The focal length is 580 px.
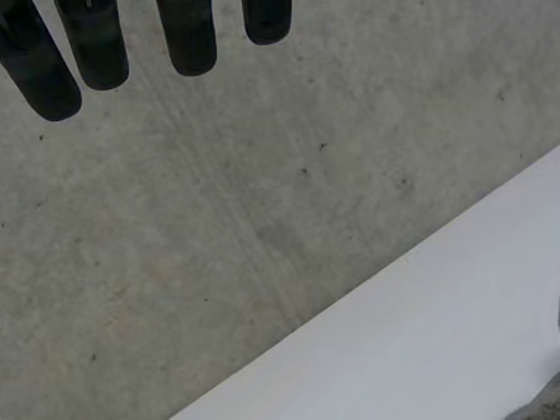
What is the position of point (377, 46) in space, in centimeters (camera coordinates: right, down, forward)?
(12.1, -20.3, 73.5)

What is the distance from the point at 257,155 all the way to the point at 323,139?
86 millimetres

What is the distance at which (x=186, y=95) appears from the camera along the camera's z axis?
2.108 ft

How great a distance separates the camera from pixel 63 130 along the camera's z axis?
0.594 meters

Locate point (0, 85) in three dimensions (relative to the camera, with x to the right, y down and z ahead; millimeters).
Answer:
(-274, -122, 576)

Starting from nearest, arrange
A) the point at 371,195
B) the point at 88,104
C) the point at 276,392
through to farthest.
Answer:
the point at 276,392
the point at 88,104
the point at 371,195

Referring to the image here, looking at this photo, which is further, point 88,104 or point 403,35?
point 403,35

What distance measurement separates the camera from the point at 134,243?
1.993 feet

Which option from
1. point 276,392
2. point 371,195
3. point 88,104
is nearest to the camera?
point 276,392

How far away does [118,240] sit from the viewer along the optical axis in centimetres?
60.2

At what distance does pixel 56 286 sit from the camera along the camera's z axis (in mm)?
577

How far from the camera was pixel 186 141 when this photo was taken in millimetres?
638

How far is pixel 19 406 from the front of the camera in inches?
21.78

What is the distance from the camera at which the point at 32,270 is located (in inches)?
22.46

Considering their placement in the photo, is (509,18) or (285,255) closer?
(285,255)

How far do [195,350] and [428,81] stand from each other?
450mm

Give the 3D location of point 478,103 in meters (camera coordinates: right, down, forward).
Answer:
(0.267, -0.143, 0.785)

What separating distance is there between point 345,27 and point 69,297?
1.477 ft

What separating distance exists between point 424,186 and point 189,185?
0.995 ft

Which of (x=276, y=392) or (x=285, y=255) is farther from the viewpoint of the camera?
(x=285, y=255)

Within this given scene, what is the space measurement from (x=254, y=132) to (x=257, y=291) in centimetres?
18.2

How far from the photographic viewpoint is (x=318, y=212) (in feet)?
2.254

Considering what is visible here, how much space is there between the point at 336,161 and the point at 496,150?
0.244m
